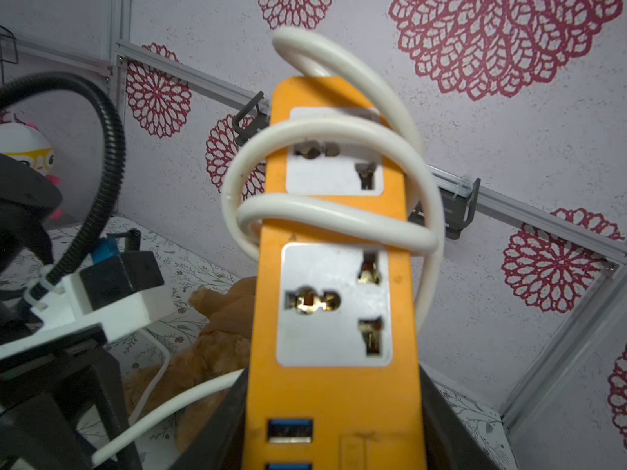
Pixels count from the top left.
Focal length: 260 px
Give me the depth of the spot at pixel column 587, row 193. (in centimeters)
Depth: 45.1 cm.
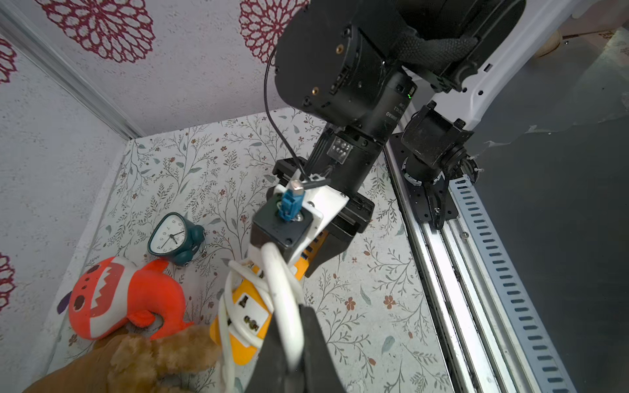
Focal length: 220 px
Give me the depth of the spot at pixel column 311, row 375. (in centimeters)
Depth: 5.9 cm.
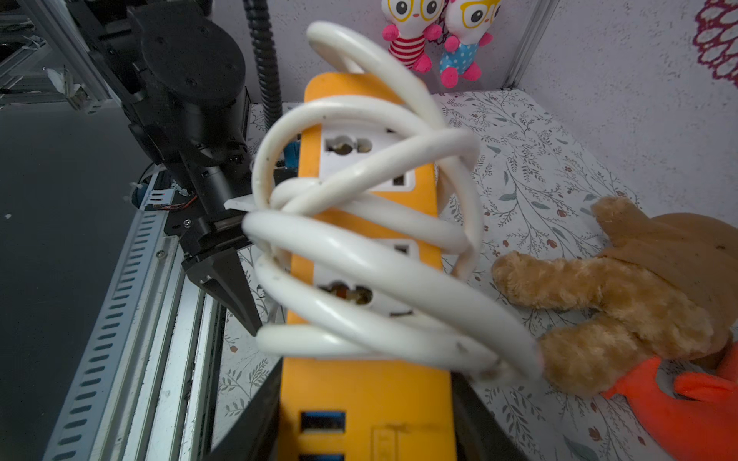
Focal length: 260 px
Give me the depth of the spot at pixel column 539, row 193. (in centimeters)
Depth: 47.4 cm.
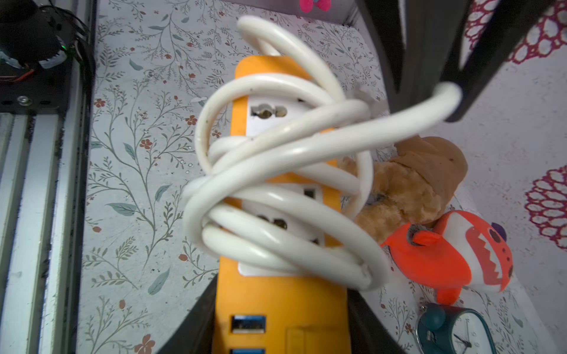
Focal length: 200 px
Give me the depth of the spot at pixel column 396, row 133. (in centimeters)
Depth: 5.8 cm.
